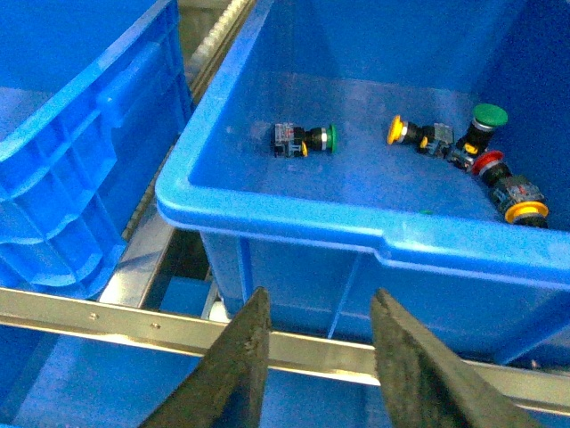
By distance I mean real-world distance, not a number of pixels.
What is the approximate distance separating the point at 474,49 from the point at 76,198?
1.764ft

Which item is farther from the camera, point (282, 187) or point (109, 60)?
point (282, 187)

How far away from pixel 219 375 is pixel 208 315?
0.806ft

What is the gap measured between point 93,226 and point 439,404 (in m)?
0.293

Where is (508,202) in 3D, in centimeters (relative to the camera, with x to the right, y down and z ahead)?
(23.6, -1.8, 37.3)

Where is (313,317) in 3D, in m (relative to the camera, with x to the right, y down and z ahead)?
(0.022, 0.076, 0.275)

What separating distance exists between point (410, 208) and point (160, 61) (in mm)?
310

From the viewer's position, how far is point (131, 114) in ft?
1.025

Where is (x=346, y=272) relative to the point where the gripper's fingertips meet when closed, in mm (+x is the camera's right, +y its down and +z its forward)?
(25, 8, 97)

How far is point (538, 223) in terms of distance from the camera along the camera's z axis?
34.8cm

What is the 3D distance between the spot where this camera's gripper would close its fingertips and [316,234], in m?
0.059

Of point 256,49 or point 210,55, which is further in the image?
point 210,55

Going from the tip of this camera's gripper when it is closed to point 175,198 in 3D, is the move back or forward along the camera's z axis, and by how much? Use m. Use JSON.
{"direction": "forward", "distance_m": 0.063}

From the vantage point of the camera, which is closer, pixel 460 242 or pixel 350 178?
pixel 460 242

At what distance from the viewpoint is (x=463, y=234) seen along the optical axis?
0.154m

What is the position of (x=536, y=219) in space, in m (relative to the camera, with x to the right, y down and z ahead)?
(0.249, 0.000, 0.348)

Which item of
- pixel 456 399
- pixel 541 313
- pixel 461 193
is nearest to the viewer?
pixel 456 399

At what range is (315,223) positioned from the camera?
157 mm

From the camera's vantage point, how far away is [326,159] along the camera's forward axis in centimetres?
45.4

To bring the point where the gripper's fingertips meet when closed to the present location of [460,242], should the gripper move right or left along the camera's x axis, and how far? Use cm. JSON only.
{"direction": "right", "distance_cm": 6.6}

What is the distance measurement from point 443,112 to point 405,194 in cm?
18.7

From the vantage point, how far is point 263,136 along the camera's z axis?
0.394m

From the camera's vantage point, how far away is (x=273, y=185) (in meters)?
0.423

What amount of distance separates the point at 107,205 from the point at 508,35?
538 mm

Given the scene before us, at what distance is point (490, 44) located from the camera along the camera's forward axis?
0.490 meters

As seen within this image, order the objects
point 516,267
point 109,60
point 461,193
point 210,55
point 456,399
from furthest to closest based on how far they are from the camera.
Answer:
point 210,55, point 461,193, point 109,60, point 516,267, point 456,399

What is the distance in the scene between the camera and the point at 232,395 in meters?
0.064
